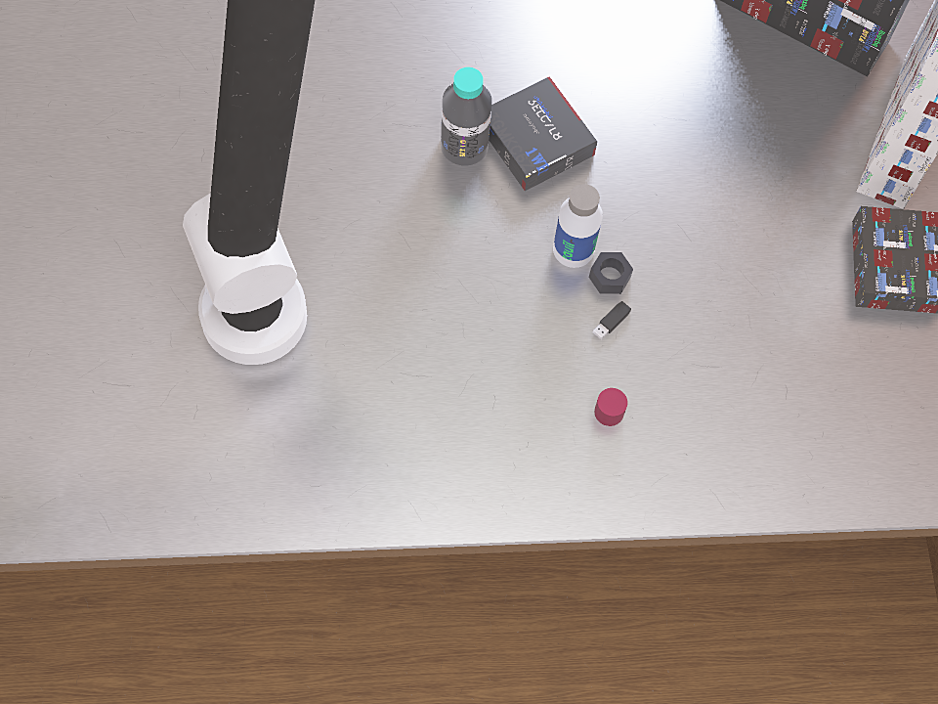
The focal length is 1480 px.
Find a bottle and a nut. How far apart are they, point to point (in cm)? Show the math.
Bottle: pixel (466, 118), depth ≈ 152.5 cm
Nut: pixel (615, 263), depth ≈ 155.1 cm
Offset in the image plane ≈ 21.4 cm
Depth offset = 155.1 - 152.5 = 2.6 cm
Straight-line distance = √(offset in the image plane² + depth offset²) = √(21.4² + 2.6²) = 21.6 cm
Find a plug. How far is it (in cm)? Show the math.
Location: (612, 320)
Edge pixels: (596, 335), (626, 305)
Size in pixels = √((626 - 596)² + (335 - 305)²) = 42 px
Actual size ≈ 4.6 cm
Distance = focal length · actual size / size in pixels = 1480 · 4.6 / 42 = 162.1 cm
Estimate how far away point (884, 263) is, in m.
1.536
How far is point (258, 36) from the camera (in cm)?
107.4
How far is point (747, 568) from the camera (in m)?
2.391
